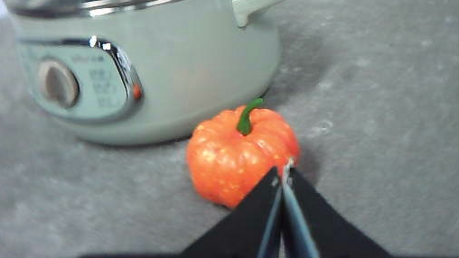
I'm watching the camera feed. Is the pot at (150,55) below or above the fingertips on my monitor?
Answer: above
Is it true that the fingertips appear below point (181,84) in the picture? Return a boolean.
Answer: true
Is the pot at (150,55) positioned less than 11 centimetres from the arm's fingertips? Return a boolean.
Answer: false
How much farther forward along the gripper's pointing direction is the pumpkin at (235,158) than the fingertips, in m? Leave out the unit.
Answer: 0.127
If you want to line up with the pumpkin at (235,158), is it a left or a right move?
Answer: left
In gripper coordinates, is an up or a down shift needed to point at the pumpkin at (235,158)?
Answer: down
